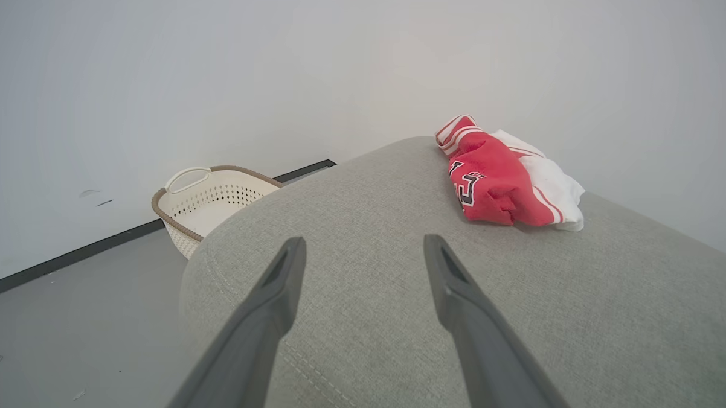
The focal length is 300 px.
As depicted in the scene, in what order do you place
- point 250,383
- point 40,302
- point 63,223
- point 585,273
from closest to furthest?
point 250,383 → point 585,273 → point 40,302 → point 63,223

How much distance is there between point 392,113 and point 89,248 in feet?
2.755

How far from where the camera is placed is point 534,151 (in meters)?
0.437

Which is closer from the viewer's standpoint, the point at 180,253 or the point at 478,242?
the point at 478,242

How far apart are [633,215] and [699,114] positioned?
1.026ft

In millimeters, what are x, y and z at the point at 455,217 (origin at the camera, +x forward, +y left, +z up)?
(342, -108, -16)

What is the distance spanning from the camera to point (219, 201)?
81.6cm

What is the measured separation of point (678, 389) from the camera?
0.195 m

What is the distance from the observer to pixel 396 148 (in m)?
0.519

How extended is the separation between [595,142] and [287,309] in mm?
757

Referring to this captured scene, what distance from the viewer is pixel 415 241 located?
304mm

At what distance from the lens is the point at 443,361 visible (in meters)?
0.212

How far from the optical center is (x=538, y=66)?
0.626 metres

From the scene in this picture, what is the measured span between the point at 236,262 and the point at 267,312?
23.1 cm

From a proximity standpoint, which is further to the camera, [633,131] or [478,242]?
[633,131]

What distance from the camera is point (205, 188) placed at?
77.9 centimetres

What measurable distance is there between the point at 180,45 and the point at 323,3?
0.397 meters

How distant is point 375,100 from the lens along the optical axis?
3.033ft

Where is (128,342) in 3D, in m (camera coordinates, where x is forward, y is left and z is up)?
(0.487, 0.398, -0.236)

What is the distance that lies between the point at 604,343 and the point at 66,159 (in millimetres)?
878

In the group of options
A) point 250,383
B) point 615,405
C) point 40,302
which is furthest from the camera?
point 40,302

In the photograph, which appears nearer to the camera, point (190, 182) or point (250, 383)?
point (250, 383)

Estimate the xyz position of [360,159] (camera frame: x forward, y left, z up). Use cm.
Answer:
(47.1, 0.4, 7.0)
